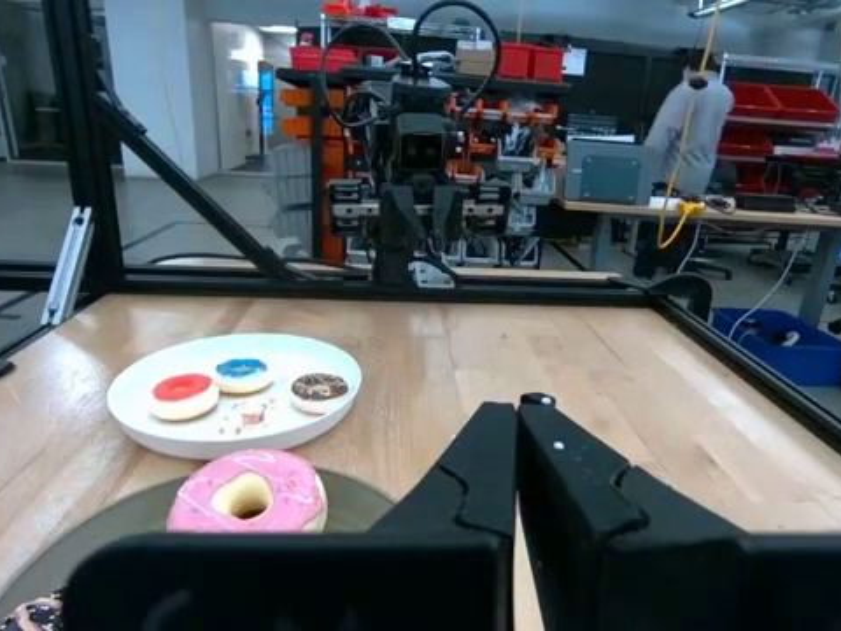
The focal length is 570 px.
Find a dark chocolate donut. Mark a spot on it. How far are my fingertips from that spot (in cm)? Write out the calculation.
Where the fingertips would meet: pixel (513, 415), depth ~ 10.9 cm
Dark chocolate donut: pixel (321, 386), depth ~ 47.1 cm
Forward = object depth - fingertip depth = 47.1 - 10.9 = 36.2 cm
Right of the fingertips ~ -12.4 cm
Down from the fingertips ~ 3.8 cm
Straight-line distance = sqrt(forward**2 + right**2 + down**2) = sqrt(36.2**2 + (-12.4)**2 + 3.8**2) = 38.5 cm
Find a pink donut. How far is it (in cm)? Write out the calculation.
Position in the image: (254, 491)
Edge pixels: (179, 490), (325, 490)
Apparent size = 325 - 179 = 146 px
Real size ~ 7.9 cm
Distance from the camera = focal length * real size / apparent size = 570 * 7.9 / 146 = 30.8 cm
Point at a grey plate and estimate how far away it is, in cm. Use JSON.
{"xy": [360, 502], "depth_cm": 34.2}
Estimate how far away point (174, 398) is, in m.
0.432
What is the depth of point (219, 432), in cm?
40.4
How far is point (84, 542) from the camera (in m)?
0.292
